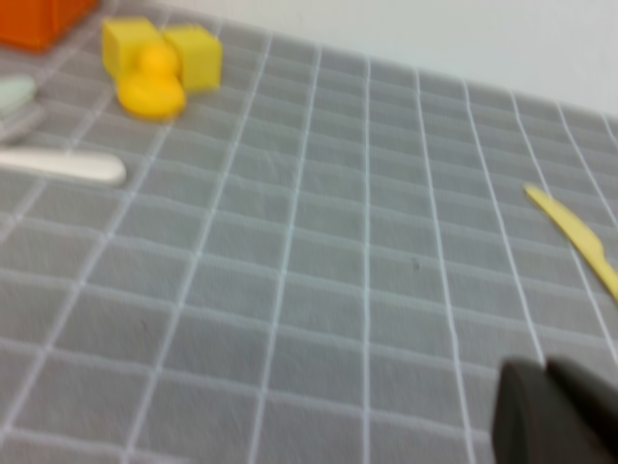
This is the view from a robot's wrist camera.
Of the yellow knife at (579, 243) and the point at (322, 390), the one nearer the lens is the point at (322, 390).
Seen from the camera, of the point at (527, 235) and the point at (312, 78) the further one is the point at (312, 78).
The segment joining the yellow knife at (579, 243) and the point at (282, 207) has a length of 0.23 m.
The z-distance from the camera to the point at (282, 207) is 0.39 m.
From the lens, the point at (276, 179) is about 0.41 m away.
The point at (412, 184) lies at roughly 0.45 m from the camera.
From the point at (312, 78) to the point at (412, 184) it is 0.16 m.
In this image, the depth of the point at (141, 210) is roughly 0.35 m.
